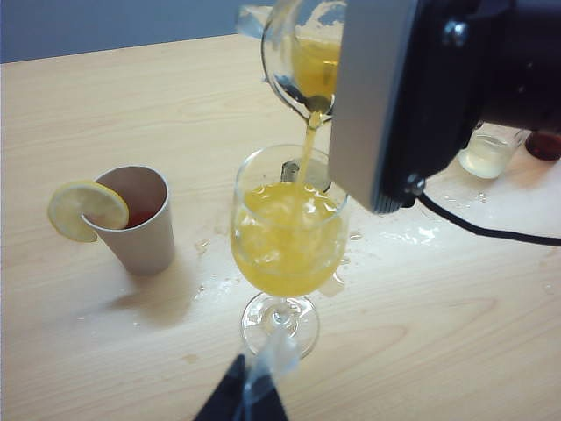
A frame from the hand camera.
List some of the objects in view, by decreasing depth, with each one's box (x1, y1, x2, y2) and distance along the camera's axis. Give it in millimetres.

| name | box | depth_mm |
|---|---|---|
| dark brown bottle | [525, 132, 561, 161] | 531 |
| clear glass cup | [458, 123, 529, 179] | 502 |
| paper cup | [84, 166, 174, 275] | 357 |
| lemon slice | [47, 181, 129, 242] | 328 |
| clear glass cup | [231, 145, 348, 358] | 233 |

